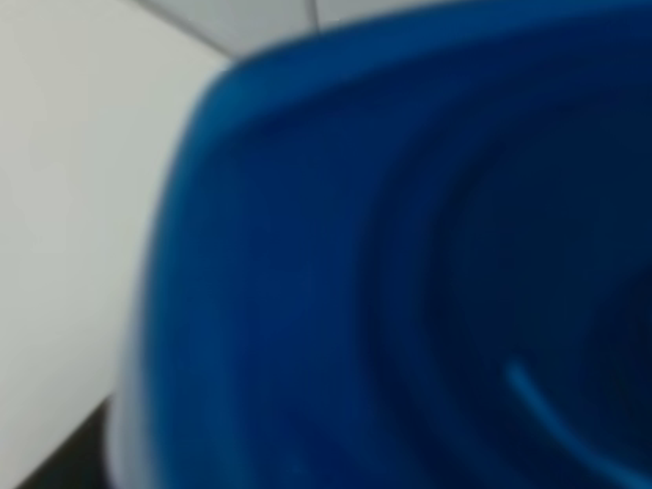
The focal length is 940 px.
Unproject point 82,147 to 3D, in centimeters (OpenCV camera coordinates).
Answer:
(-8.4, -3.4, 33.5)

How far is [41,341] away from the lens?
292mm

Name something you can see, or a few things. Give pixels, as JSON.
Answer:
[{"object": "blue cap", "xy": [545, 290]}]

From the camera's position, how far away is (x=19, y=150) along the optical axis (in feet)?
1.098

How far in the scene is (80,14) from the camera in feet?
1.219

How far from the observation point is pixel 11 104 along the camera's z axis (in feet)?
1.137

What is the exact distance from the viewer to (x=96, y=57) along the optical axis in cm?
35.8

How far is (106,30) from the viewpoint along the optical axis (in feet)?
1.199

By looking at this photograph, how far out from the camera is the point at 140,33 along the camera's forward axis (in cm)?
36.3

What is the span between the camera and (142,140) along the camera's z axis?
0.337 metres

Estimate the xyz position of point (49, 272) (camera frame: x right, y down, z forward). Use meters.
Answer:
(-0.086, 0.009, 0.306)
